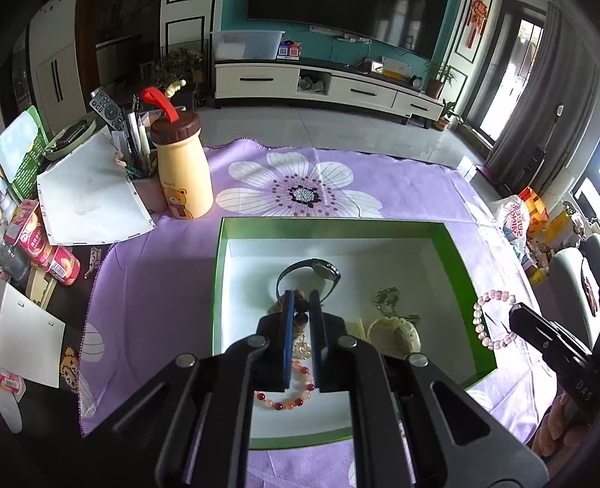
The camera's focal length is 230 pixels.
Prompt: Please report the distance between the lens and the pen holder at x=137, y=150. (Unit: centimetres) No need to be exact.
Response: Looks like 26 cm.

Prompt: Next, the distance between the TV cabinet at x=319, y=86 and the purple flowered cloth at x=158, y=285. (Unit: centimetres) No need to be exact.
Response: They're about 182 cm apart.

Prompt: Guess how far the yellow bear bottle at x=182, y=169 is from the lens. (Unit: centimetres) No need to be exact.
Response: Looks like 24 cm.

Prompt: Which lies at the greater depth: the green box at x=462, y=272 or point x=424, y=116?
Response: Point x=424, y=116 sits farther back.

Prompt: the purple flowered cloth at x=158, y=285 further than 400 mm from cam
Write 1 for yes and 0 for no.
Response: 0

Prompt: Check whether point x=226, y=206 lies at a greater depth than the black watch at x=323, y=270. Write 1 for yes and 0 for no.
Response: 1

